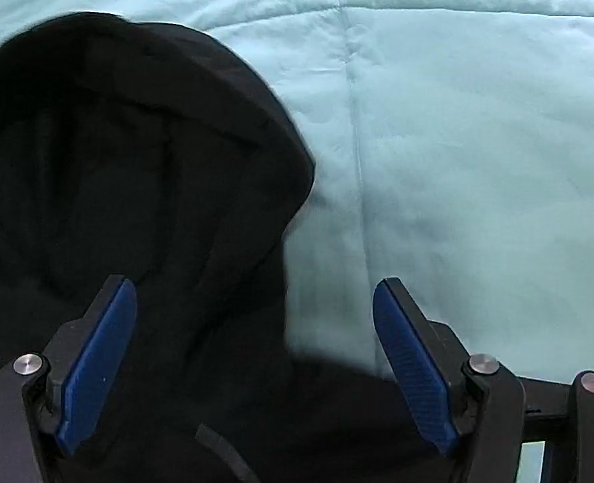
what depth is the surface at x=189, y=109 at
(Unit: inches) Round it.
8 in.
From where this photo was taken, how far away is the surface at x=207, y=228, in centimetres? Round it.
21 cm.
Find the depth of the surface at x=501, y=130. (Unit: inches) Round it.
10 in.
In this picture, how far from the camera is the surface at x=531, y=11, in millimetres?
262 mm.
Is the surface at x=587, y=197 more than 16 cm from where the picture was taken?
Yes.
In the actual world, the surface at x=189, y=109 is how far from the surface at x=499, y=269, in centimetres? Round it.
19 cm.
